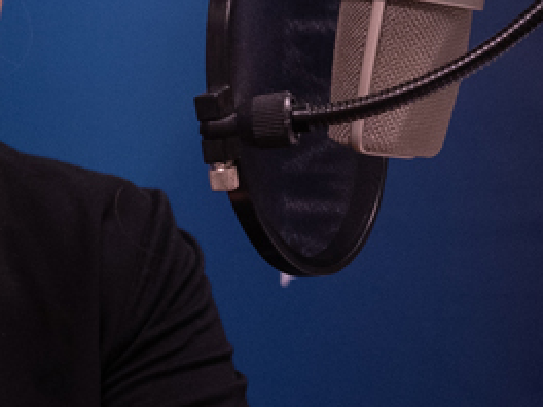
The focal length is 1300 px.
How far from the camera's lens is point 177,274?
1.19 m

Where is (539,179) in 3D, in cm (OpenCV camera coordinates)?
(37, -3, 184)

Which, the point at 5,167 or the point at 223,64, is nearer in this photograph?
the point at 223,64

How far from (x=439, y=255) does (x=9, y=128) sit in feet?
1.96

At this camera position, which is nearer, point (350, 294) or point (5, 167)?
point (5, 167)

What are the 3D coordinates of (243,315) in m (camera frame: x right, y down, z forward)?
(-0.04, 0.15, 1.71)

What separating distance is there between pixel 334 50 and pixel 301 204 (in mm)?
87

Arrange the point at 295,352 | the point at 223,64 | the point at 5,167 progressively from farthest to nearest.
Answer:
the point at 295,352 > the point at 5,167 > the point at 223,64

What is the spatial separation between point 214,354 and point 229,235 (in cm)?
53

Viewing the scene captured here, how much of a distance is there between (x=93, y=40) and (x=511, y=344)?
0.72 meters

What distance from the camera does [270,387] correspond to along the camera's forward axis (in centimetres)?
172

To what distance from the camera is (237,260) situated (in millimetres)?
1692

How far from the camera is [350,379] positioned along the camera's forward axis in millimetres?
1748

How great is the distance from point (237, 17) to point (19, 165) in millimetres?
625

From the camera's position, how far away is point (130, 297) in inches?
45.6

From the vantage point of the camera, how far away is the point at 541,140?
6.01 ft

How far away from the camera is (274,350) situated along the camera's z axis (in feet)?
5.63

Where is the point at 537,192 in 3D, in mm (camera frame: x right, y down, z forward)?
(367, -17, 1838)

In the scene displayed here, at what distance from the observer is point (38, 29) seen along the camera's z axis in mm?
1607

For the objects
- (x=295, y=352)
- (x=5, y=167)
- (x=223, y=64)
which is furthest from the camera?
(x=295, y=352)

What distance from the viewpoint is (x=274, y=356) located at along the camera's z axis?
1.72 meters

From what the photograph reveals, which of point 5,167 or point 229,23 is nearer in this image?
point 229,23

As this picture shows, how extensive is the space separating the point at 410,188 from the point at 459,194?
75 mm
